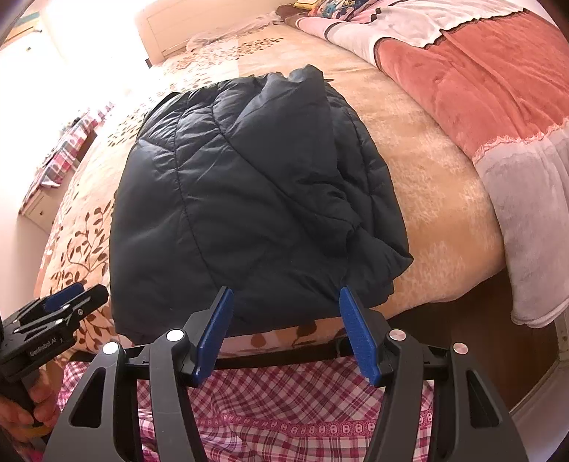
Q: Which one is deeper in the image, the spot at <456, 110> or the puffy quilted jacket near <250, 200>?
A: the spot at <456, 110>
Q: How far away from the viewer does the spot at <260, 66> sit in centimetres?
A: 51.3cm
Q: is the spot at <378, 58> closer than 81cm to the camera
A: yes
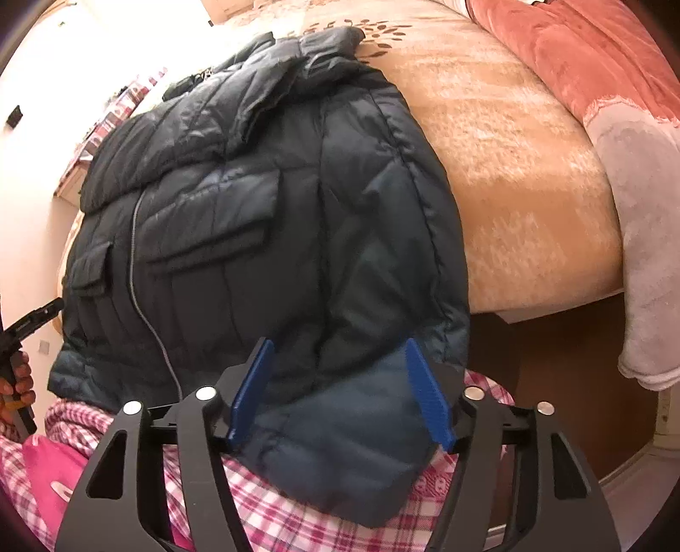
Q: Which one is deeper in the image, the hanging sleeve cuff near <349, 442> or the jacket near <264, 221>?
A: the jacket
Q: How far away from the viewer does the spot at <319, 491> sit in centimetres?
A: 10.3cm
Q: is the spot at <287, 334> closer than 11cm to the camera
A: no
